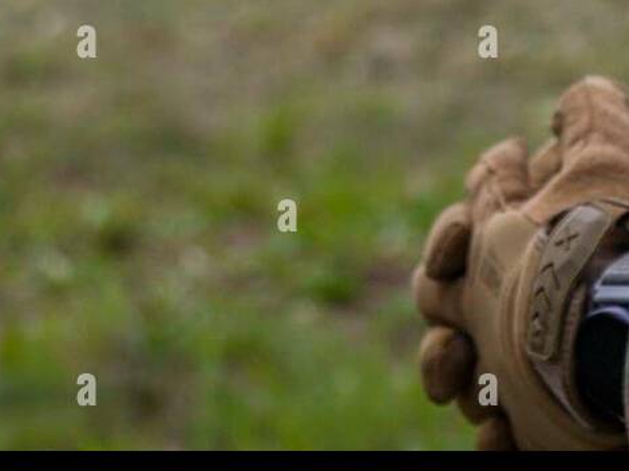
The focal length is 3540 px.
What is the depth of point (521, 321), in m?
1.332
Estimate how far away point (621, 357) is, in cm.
129.6
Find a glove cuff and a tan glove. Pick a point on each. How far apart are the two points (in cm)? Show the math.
Glove cuff: pixel (569, 292), depth ≈ 131.7 cm
Tan glove: pixel (534, 270), depth ≈ 133.2 cm
Difference across the image ≈ 1.5 cm
Depth difference = 133.2 - 131.7 = 1.5 cm
Straight-line distance = √(difference across the image² + depth difference²) = √(1.5² + 1.5²) = 2.1 cm
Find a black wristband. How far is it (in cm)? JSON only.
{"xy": [613, 328], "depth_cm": 130.1}
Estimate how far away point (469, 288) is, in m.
1.392
